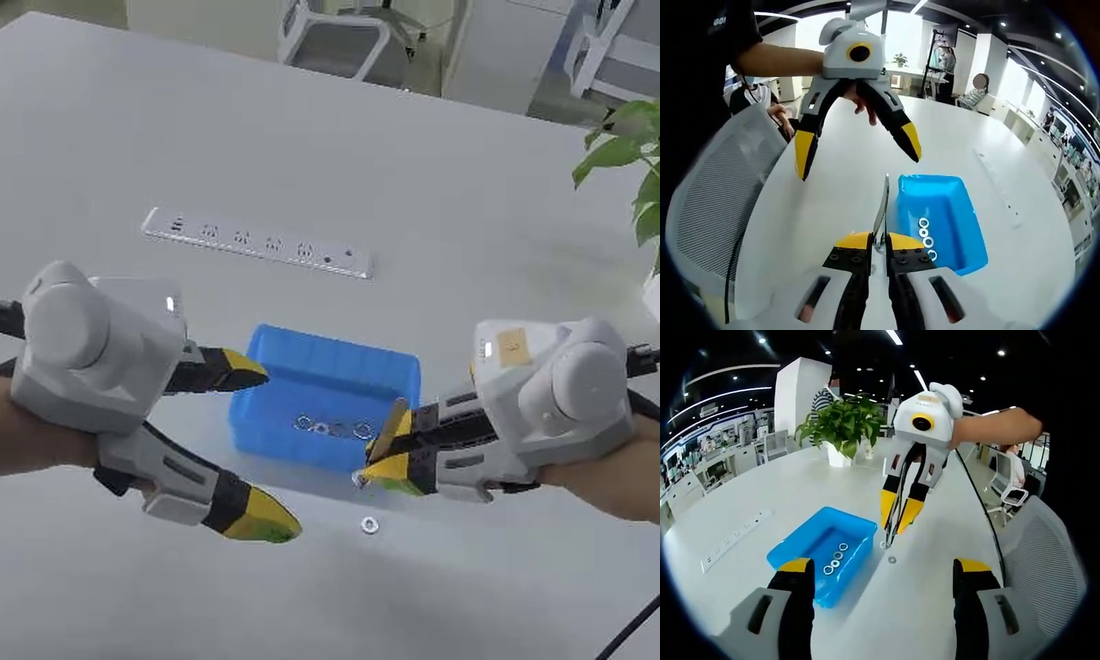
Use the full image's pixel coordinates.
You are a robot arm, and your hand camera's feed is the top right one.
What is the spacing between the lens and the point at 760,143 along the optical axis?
268 millimetres

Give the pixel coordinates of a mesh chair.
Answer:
(722,206)

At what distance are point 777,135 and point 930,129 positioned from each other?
47.9cm

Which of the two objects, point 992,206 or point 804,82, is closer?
point 992,206

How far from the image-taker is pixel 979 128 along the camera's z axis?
56.6 cm

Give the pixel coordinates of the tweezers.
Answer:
(884, 206)

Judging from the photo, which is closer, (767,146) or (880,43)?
(880,43)

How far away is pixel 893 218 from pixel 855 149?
196mm

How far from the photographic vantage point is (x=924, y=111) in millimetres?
588

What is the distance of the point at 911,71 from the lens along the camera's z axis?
1.91 m

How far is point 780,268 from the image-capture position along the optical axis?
14.1cm

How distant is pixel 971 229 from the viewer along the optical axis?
0.18 meters

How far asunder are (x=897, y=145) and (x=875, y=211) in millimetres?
200

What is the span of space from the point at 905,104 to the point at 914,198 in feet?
1.68

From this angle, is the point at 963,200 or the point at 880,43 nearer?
the point at 880,43

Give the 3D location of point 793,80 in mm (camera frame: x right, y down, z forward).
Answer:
(-1922, -1921, 2348)

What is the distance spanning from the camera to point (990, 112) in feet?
8.87

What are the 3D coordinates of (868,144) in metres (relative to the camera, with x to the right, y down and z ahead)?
(-0.032, -0.060, 0.371)

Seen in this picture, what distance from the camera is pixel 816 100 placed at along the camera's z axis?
13.5cm
